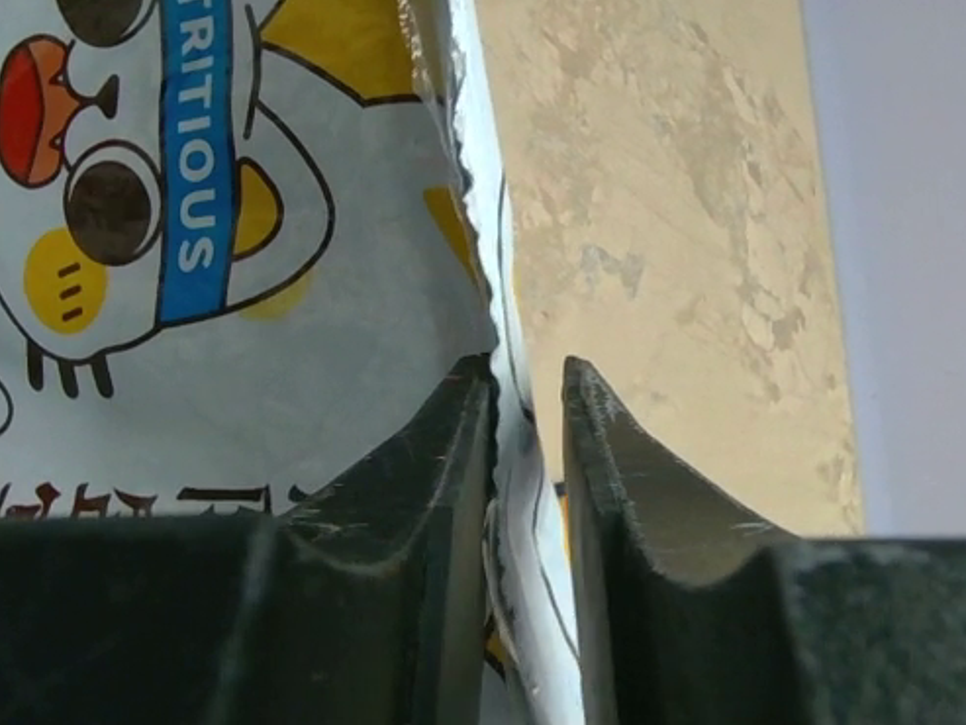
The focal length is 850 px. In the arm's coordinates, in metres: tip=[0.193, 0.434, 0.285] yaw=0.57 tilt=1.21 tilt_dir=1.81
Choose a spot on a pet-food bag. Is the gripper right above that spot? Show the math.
Pet-food bag: at (206, 214)
Spot straight below the gripper: (106, 473)
Gap right in the image ≈ -0.039 m (measured in the arm's xy plane; from this camera angle, the point appears right of the landing spot)
Gap up in the image ≈ 0.046 m
Image right, in the arm's axes = (cos(yaw), sin(yaw)) = (cos(0.57), sin(0.57)) = (0.842, 0.540)
Image up, in the arm's axes = (-sin(yaw), cos(yaw)) = (-0.540, 0.842)
Move = gap right · image right + gap up · image up = -0.039 · (0.842, 0.540) + 0.046 · (-0.540, 0.842) = (-0.058, 0.018) m
New position = tip + move = (0.193, 0.434) + (-0.058, 0.018) = (0.135, 0.452) m
Distance to move = √((-0.058)² + 0.018²) = 0.061 m
Lined up (within 0.02 m)? 0.061 ≥ 0.02, so no
